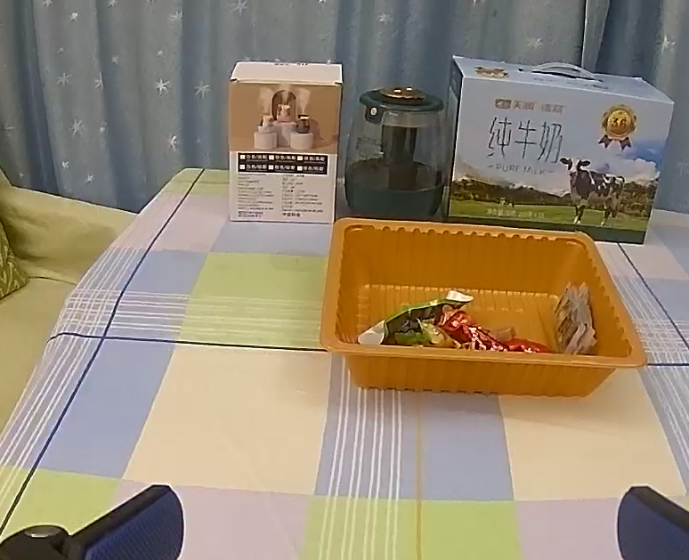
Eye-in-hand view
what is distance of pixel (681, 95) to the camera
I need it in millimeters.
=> The camera is 903 millimeters from pixel (681, 95).
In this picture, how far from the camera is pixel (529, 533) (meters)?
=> About 0.434 meters from the camera.
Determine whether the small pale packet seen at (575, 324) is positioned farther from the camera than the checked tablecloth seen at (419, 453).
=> yes
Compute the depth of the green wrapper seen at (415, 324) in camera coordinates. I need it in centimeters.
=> The green wrapper seen at (415, 324) sits about 60.9 centimeters away.
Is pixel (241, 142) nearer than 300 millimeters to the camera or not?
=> no
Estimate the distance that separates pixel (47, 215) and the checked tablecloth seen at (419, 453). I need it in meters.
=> Estimated: 1.088 meters.
